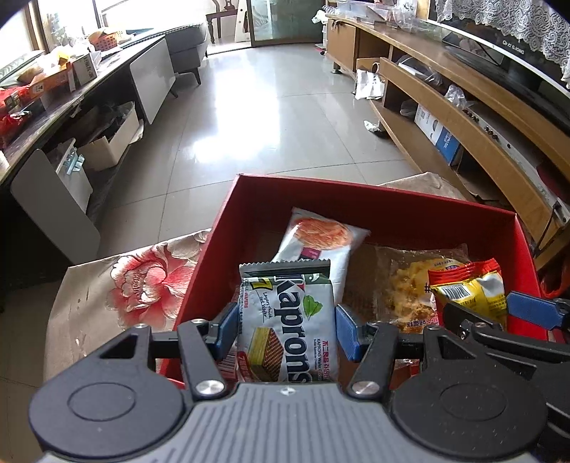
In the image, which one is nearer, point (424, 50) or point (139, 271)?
point (139, 271)

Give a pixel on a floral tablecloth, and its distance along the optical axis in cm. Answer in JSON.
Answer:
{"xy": [143, 285], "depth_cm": 23.9}

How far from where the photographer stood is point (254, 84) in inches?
47.21

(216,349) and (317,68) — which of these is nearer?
(216,349)

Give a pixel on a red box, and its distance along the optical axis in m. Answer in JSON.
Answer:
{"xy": [374, 210], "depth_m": 0.221}

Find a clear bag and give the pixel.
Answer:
(410, 285)

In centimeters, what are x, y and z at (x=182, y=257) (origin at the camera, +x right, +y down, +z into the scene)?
(-10.7, 1.1, 25.7)

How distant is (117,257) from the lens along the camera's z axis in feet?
0.848

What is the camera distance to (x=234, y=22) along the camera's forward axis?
209.8 cm

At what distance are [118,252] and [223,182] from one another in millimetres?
351

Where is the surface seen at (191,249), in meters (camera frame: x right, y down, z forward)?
(-0.098, 0.003, 0.262)

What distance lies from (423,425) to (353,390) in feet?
0.072

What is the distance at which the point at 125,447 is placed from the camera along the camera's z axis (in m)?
0.035

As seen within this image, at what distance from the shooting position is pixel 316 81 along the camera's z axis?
3.900ft

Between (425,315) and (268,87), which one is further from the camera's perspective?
(268,87)

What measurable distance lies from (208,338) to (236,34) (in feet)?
9.688

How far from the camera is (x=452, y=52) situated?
456mm

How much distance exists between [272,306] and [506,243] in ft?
0.755

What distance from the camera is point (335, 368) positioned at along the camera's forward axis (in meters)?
0.121

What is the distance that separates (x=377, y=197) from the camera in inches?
8.29

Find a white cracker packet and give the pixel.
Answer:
(321, 239)
